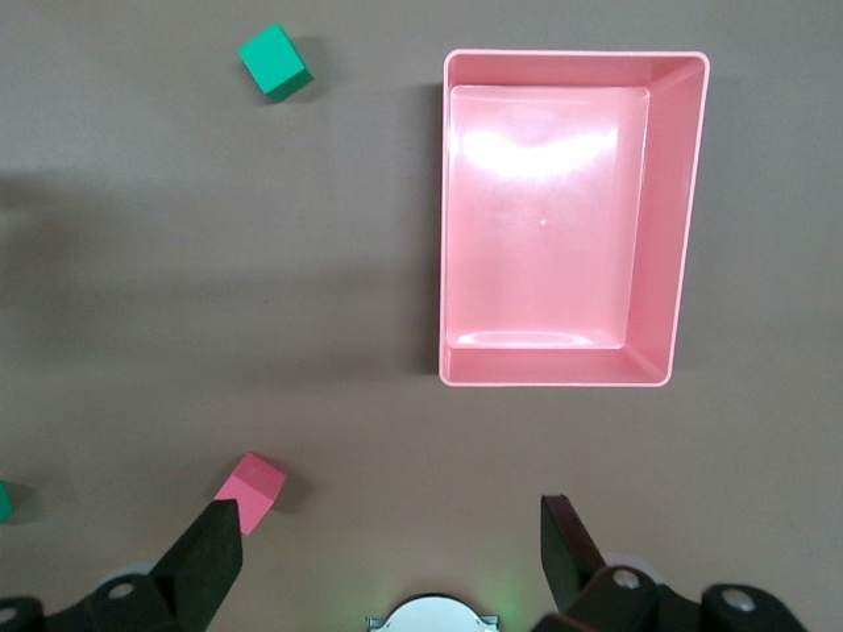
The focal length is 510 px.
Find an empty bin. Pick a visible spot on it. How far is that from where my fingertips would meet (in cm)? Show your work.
Where the fingertips would meet: pixel (390, 503), depth: about 16.4 cm
Empty bin: pixel (567, 377), depth: about 55.2 cm
Forward = object depth - fingertip depth = 55.2 - 16.4 = 38.8 cm
Right of the fingertips: about 16.5 cm
Down from the fingertips: about 0.4 cm
Distance = sqrt(forward^2 + right^2 + down^2) = sqrt(38.8^2 + 16.5^2 + 0.4^2) = 42.2 cm
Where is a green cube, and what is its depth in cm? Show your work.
Position in the image: (273, 62)
Edges: (253, 77), (297, 50)
Span in the image = sqrt((297 - 253)^2 + (77 - 50)^2) = 52 px
True span: about 5.1 cm
Distance from the camera = focal length * true span / span in the image = 510 * 5.1 / 52 = 50.0 cm
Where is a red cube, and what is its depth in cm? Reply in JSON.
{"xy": [252, 487], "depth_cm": 60.5}
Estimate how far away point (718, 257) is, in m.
0.593
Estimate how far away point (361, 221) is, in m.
0.585
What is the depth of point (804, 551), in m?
0.691
